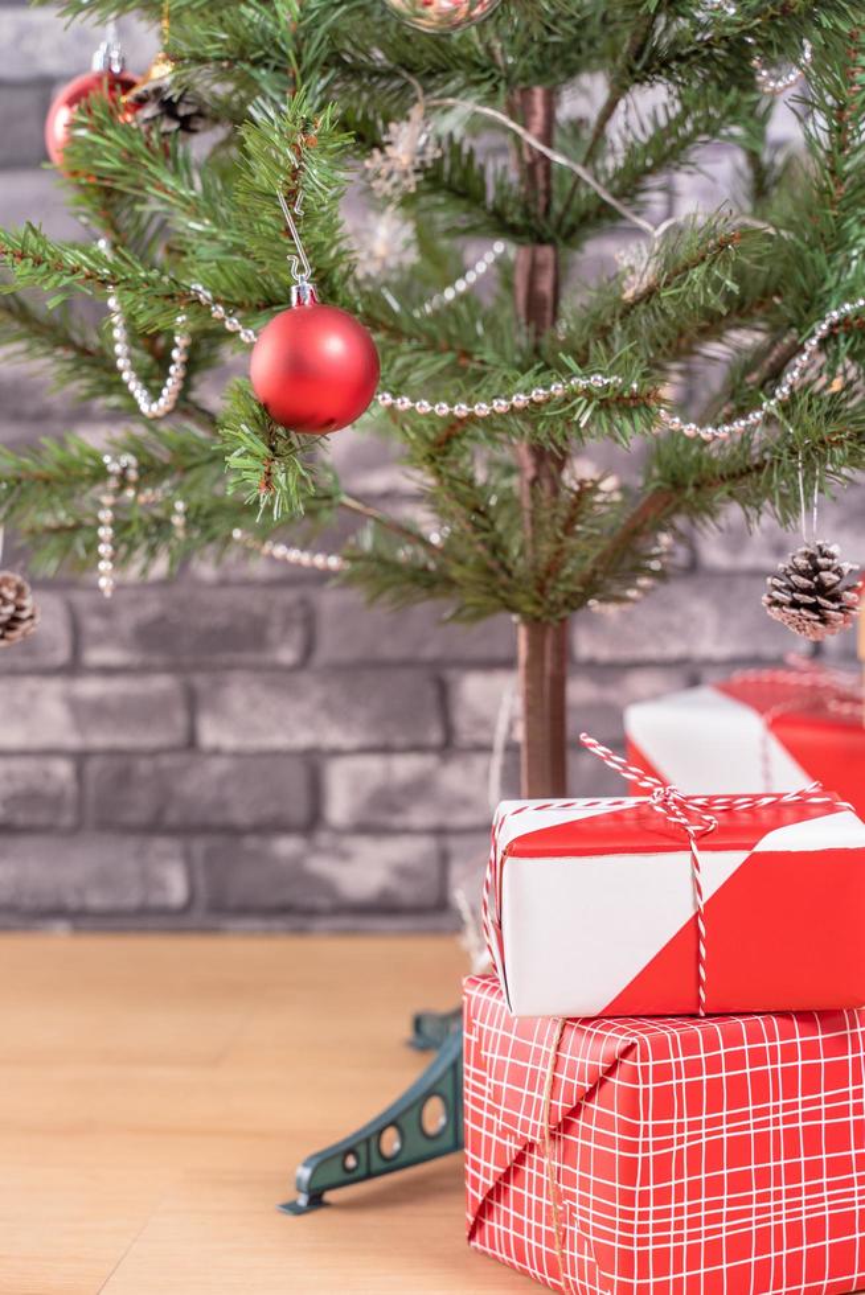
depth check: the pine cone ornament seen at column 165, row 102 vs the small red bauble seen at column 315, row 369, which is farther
the pine cone ornament

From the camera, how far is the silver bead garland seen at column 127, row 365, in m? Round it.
~1.13 m

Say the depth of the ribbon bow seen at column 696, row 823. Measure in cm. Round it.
~99 cm

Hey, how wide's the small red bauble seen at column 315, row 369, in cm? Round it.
~6 cm

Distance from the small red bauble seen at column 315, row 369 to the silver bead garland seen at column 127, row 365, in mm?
~217 mm

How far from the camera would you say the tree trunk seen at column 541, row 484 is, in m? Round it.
~1.18 m

